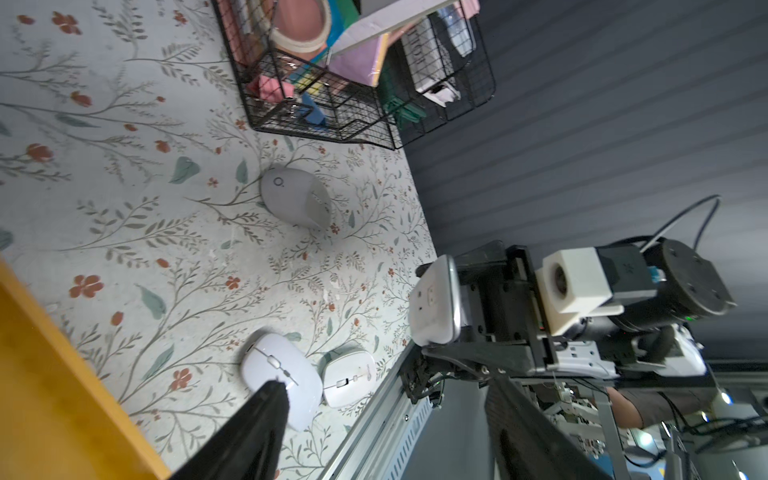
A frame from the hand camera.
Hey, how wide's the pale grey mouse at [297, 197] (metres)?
Roughly 0.066m.
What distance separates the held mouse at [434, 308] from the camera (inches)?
About 7.8in.
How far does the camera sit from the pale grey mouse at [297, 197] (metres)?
Roughly 0.337m.
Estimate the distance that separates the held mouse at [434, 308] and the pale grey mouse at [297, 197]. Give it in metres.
About 0.222m.
